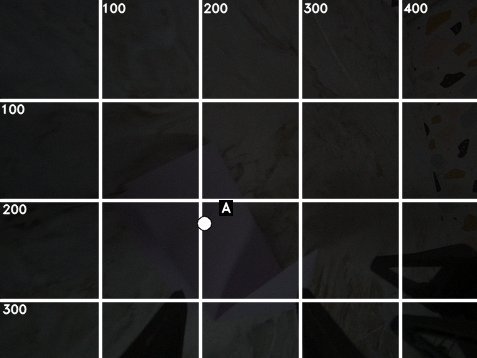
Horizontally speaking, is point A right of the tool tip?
no
